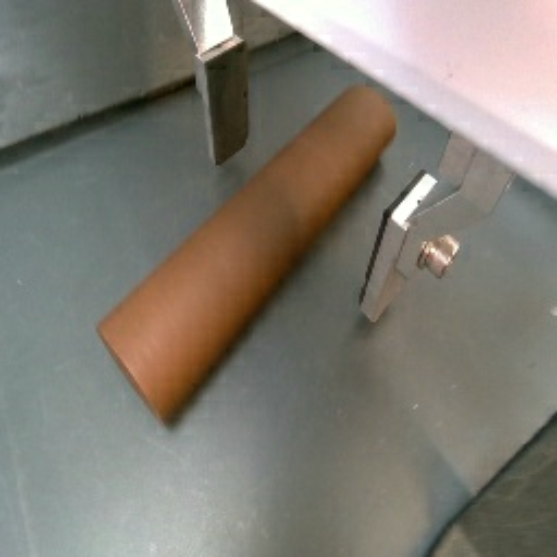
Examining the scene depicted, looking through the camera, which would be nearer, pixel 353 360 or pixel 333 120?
pixel 353 360

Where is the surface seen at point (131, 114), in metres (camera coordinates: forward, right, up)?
(0.196, -0.081, 0.072)

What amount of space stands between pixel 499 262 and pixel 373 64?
0.116 metres

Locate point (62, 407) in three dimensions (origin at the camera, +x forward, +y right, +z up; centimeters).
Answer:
(11.5, -7.2, -3.3)

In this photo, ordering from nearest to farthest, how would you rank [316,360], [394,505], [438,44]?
[438,44] < [394,505] < [316,360]

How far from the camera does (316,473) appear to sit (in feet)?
0.354

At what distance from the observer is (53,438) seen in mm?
110

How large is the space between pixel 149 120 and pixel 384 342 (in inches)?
6.13

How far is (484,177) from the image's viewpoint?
0.295 ft

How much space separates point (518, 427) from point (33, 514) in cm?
15.8

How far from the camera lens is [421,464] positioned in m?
0.110

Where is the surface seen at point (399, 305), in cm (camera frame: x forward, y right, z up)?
(13.9, 5.2, -0.8)

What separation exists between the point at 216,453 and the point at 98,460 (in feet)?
0.122

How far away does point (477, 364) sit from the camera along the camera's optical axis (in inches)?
5.03

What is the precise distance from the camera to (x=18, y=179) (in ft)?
0.549

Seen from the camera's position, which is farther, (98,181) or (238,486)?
(98,181)

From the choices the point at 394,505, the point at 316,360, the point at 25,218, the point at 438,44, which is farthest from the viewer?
the point at 25,218

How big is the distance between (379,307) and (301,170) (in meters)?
0.052

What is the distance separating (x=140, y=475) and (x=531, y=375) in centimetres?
14.2

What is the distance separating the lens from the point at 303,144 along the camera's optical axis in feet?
0.489

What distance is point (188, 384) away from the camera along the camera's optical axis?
0.110 meters

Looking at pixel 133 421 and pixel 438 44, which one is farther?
pixel 133 421

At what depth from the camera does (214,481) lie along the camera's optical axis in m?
0.106
